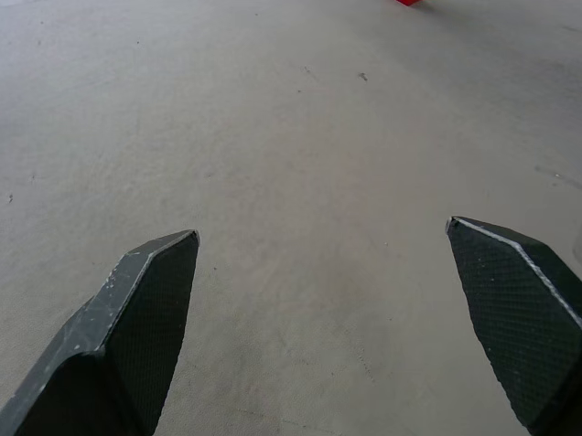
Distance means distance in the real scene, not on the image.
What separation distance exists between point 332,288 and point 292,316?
20 mm

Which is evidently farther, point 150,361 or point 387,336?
point 387,336

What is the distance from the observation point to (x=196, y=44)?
22.2 centimetres

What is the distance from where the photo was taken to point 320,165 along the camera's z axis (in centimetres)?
17.8

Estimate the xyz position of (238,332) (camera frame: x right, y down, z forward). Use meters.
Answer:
(-0.018, 0.039, 0.122)

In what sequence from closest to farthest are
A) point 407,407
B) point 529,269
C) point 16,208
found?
point 529,269 < point 407,407 < point 16,208

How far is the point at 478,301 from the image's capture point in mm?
86

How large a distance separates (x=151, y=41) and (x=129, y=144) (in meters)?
0.09

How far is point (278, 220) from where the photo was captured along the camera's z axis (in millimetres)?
154

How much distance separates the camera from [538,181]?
194 millimetres

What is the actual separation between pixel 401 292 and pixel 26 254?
0.448 feet

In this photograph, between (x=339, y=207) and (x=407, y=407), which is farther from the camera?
(x=339, y=207)

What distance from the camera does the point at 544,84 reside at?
26.7 centimetres

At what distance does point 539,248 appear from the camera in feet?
0.23

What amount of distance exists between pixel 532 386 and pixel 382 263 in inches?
3.29

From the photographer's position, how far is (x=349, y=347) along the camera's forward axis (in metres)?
0.12

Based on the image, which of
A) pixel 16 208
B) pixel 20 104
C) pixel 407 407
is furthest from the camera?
pixel 20 104

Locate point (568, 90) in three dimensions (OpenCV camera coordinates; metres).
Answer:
(0.208, -0.096, 0.268)

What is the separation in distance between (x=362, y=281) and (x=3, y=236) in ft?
0.43

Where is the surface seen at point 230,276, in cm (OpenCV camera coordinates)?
(-2.3, 2.2, 13.4)

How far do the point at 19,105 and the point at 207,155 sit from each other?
90mm

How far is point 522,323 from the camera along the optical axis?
69mm

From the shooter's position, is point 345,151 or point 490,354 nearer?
point 490,354
